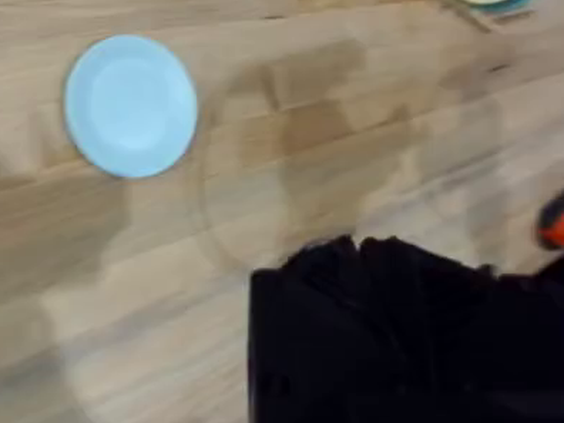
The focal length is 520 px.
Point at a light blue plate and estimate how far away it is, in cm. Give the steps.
Pixel: (130, 86)
Endpoints: (131, 36), (131, 177)
Apparent span = 177 - 36 = 141 px
Physical span ≈ 11.5 cm
Depth = focal length * physical span / apparent span = 520 * 11.5 / 141 = 42.4 cm
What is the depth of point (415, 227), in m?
0.667
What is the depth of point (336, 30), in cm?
56.0
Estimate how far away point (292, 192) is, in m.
0.544
